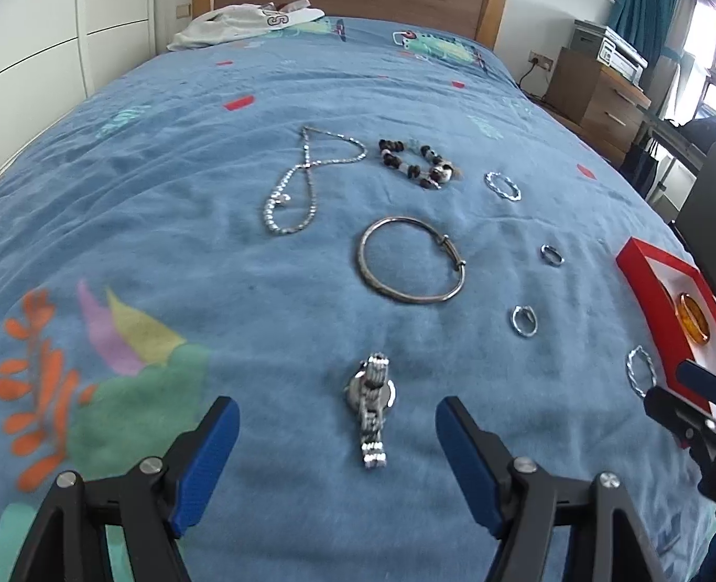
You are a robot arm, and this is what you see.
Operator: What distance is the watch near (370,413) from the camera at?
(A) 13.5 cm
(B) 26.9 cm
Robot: A
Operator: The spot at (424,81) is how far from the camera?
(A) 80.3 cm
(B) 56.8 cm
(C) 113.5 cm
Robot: B
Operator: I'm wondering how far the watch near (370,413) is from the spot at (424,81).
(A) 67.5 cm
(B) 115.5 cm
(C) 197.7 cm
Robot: A
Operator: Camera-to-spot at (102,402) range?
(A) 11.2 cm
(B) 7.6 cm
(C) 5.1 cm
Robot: A
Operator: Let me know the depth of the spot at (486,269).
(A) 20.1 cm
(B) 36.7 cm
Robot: A
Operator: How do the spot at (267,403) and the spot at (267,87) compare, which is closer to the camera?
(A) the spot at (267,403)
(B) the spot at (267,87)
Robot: A
